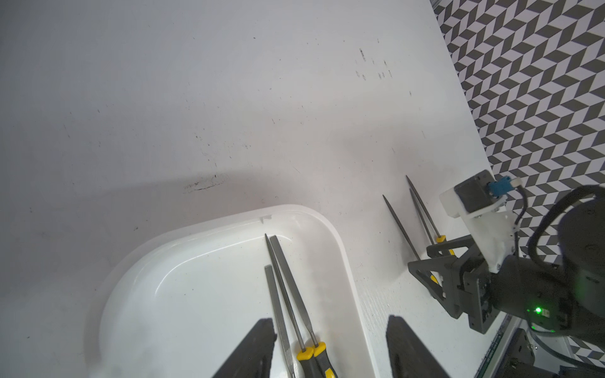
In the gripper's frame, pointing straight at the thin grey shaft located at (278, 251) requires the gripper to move down.
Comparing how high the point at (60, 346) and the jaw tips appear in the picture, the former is lower.
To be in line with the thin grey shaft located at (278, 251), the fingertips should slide 4.0 centimetres to the left.
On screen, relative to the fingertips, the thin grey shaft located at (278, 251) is higher.
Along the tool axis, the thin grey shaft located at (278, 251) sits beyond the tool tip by 12.4 centimetres.
